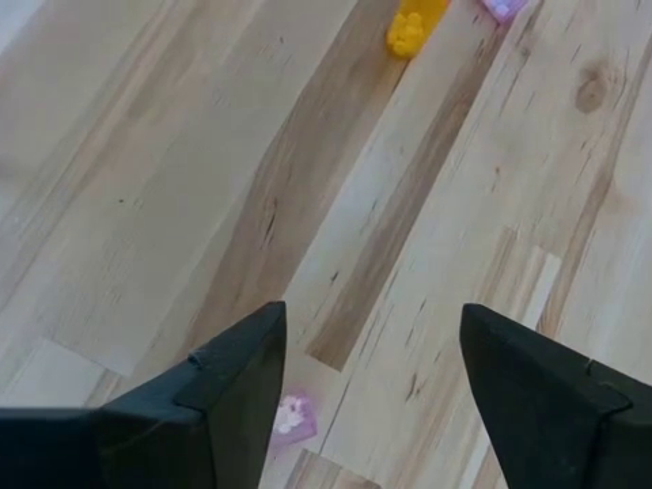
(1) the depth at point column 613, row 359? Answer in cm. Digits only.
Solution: 24.9
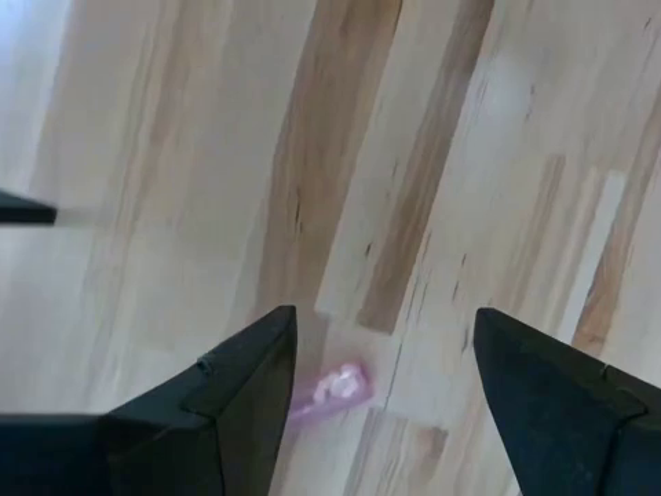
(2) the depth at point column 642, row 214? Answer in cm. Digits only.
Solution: 21.3
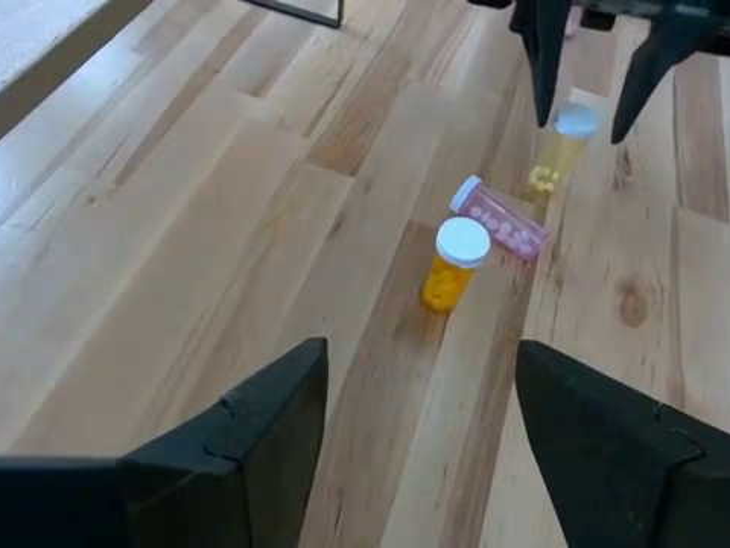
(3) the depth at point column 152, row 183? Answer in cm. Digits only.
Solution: 32.8
